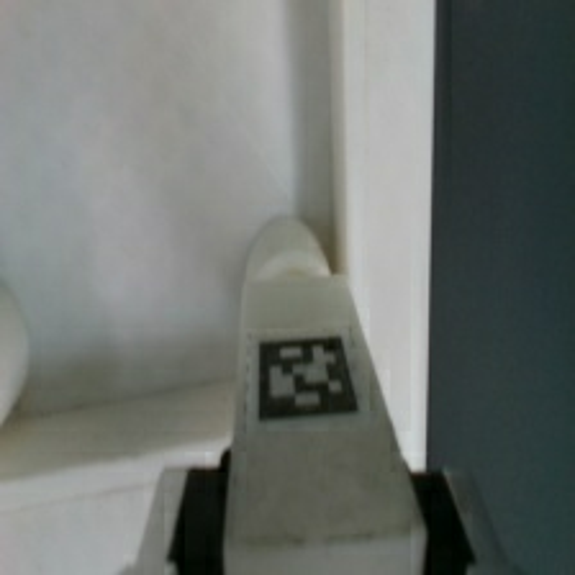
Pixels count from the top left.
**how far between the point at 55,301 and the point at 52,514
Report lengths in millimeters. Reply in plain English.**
Best guess: 44 millimeters.

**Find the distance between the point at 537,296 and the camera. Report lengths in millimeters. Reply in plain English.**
About 172 millimeters from the camera.

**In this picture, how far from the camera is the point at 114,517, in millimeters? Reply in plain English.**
It's roughly 142 millimeters from the lens.

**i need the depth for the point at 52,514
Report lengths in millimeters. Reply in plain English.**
It's 141 millimeters away.

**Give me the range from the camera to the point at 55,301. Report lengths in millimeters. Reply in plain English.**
Looks like 155 millimeters.

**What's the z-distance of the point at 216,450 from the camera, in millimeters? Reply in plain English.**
The camera is 143 millimeters from the point at 216,450.

